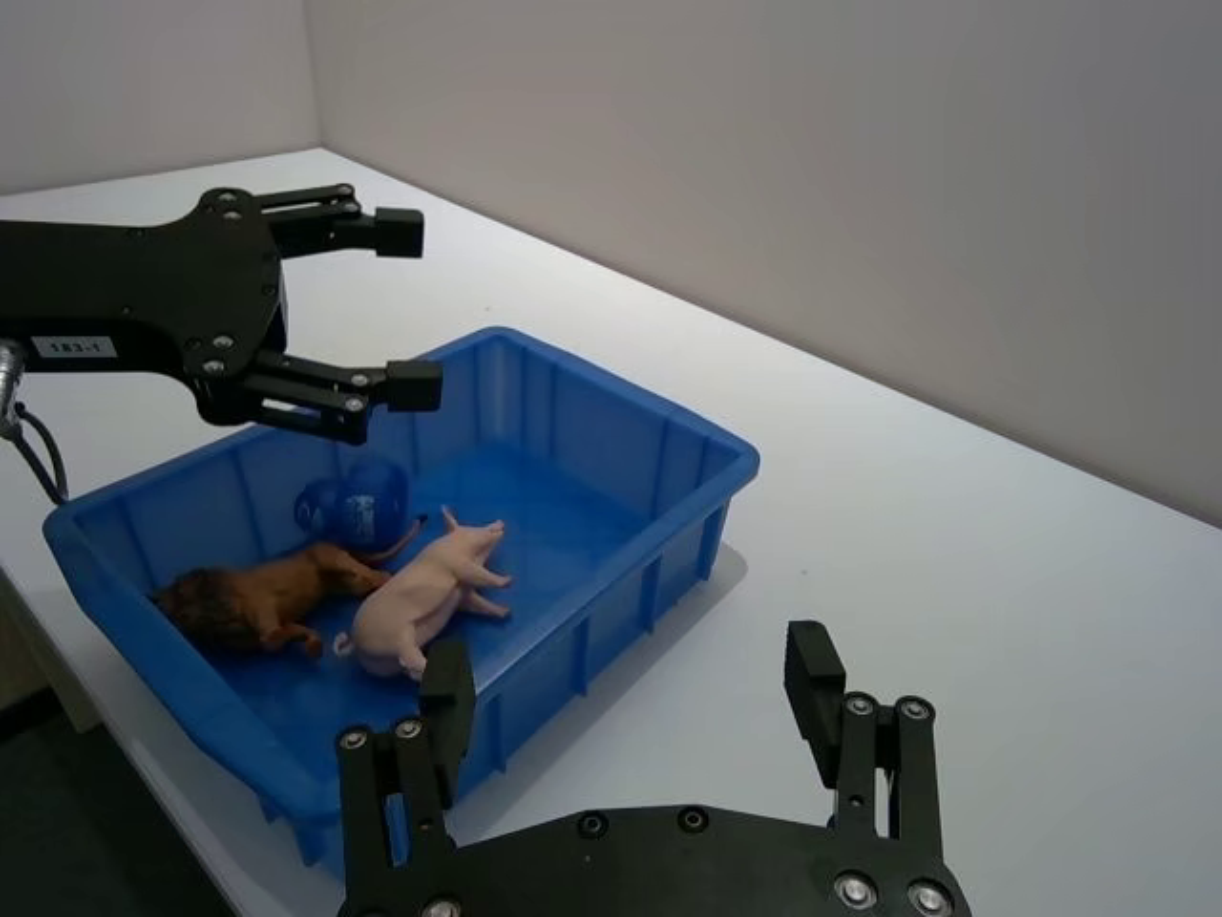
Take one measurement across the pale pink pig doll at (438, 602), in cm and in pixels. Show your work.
Real span ≈ 9.1 cm
Edges: (376, 675), (503, 527)
Apparent span = √((503 − 376)² + (675 − 527)²) = 195 px
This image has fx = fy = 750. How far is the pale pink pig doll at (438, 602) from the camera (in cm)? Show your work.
Distance from the camera = focal length × real span / apparent span = 750 × 9.1 / 195 = 35.0 cm
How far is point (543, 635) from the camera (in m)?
0.257
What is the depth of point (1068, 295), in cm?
46.4
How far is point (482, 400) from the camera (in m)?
0.438
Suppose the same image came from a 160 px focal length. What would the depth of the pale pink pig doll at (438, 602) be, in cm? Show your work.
Distance from the camera = focal length × real span / apparent span = 160 × 9.1 / 195 = 7.5 cm
